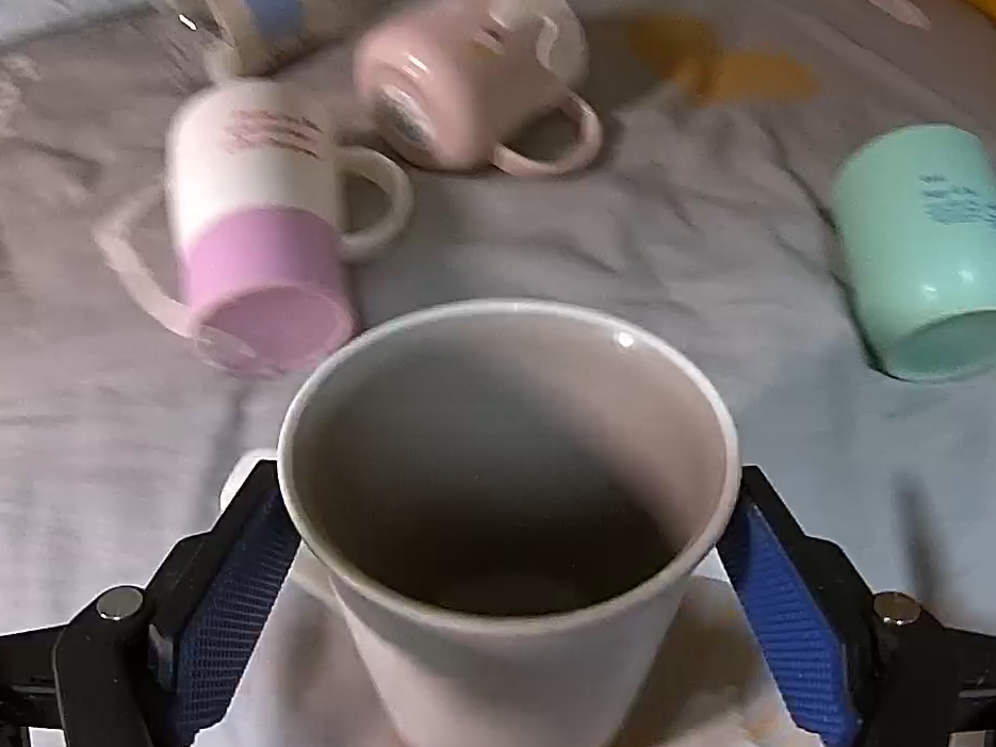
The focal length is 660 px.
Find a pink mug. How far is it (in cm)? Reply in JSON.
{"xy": [475, 67], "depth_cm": 27.6}
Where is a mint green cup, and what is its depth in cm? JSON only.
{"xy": [933, 248], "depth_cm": 21.8}
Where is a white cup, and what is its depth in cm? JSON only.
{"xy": [507, 547], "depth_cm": 16.2}
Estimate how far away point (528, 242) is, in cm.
29.0
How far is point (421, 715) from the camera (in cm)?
12.0
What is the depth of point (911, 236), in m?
0.228
